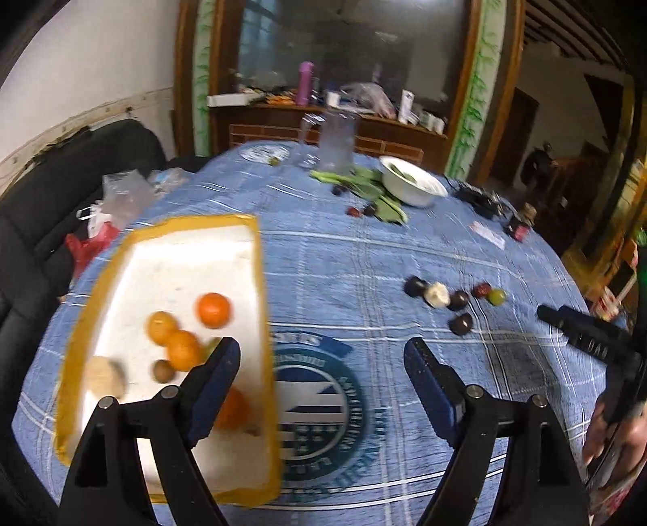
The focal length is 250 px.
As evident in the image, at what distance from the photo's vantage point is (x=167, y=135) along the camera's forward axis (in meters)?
1.216

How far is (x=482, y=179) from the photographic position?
3.581 feet

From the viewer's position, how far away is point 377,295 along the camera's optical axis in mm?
281

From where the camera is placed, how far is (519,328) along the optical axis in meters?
0.262

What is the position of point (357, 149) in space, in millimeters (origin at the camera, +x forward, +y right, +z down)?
(1065, 164, -577)

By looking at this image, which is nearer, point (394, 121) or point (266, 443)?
point (266, 443)

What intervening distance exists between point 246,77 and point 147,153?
0.688m

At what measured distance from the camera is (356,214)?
1.291 ft

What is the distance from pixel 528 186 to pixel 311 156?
3.868 meters

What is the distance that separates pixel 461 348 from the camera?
23.7 centimetres

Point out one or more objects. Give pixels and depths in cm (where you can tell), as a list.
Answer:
- clear jug [338,142]
- card [487,234]: 44.8 cm
- small brown fruit [164,370]: 16.3 cm
- pale round fruit [106,376]
- black sofa [61,194]
- white foam box [190,259]: 28.3 cm

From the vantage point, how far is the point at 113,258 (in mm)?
220

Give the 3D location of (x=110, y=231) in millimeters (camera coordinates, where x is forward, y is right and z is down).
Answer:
(497, -590, -114)

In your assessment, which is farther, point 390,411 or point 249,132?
point 249,132

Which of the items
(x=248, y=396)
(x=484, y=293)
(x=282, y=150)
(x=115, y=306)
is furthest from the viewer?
(x=282, y=150)

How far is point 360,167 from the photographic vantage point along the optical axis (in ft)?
1.730

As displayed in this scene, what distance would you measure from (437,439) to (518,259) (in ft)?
1.385

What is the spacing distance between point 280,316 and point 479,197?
0.556m
